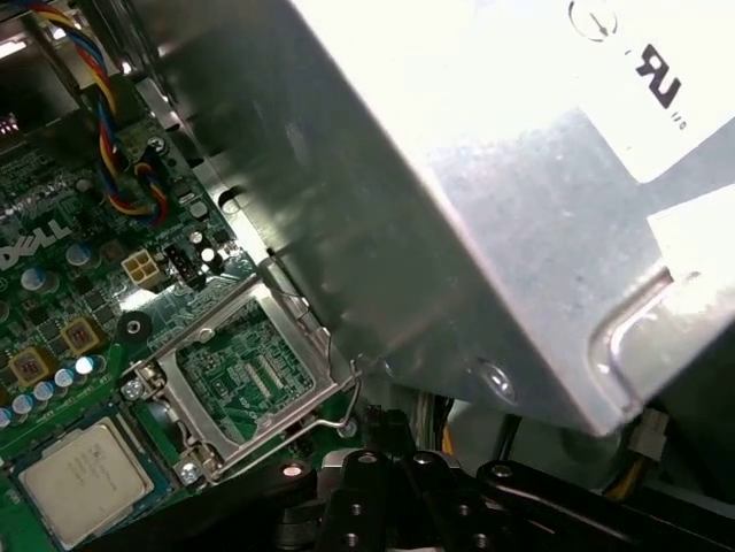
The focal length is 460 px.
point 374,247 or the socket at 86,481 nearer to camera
Closer: point 374,247
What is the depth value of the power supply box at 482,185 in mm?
About 42 mm.
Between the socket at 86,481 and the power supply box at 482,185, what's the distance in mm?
Looks like 170 mm.
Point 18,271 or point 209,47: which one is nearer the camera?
Point 209,47 is closest.
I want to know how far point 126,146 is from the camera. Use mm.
Maybe 175 mm.
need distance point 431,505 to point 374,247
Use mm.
The distance is about 59 mm.
